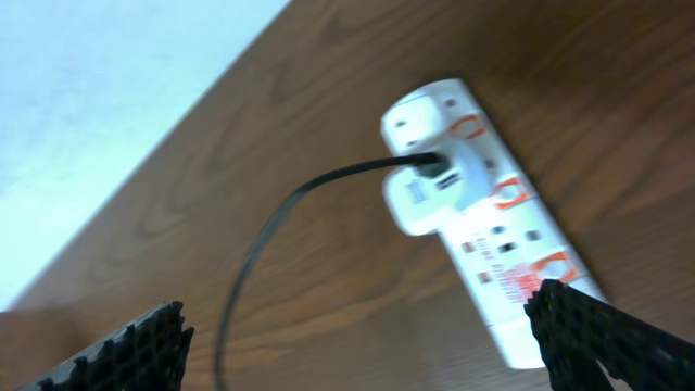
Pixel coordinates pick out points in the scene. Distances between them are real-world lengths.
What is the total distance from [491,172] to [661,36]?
127 mm

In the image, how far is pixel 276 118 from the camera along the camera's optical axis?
1.301 ft

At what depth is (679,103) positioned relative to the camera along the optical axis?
0.681ft

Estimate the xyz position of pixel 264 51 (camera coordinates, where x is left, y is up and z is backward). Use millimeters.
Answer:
(95, 170, -420)

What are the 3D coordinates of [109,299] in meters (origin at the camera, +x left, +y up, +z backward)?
(0.395, -0.177, -0.586)

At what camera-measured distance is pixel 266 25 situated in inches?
16.60

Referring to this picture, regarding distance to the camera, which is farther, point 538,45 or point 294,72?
point 294,72

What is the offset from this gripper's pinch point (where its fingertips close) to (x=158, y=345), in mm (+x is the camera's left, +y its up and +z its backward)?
(46, -3, 9)

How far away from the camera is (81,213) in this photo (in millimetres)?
623

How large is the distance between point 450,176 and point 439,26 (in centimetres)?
14.9

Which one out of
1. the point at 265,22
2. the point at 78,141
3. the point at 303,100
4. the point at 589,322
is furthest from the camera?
the point at 78,141

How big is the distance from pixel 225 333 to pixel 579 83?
422mm

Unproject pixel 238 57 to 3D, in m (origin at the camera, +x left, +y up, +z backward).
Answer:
(0.135, 0.174, -0.448)

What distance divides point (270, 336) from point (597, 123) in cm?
34.4

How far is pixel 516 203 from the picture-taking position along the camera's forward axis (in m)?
0.233

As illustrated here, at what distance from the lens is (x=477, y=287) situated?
24.1 centimetres

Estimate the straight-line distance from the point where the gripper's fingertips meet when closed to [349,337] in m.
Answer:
0.242

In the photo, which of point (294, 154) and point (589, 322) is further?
point (294, 154)

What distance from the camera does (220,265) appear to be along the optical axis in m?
0.428

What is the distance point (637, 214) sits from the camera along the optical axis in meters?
0.214

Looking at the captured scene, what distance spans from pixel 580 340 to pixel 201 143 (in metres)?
0.479

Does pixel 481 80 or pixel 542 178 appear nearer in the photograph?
pixel 542 178

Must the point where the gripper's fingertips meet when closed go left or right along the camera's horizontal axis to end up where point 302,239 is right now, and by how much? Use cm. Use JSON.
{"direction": "left", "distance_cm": 4.2}

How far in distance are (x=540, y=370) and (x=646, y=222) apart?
19.1 centimetres

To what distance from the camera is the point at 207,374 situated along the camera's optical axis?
42.4 centimetres

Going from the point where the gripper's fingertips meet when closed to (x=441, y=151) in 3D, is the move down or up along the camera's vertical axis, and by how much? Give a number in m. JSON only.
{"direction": "up", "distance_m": 0.062}

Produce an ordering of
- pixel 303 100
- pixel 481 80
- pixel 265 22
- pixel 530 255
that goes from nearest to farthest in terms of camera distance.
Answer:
1. pixel 530 255
2. pixel 481 80
3. pixel 303 100
4. pixel 265 22
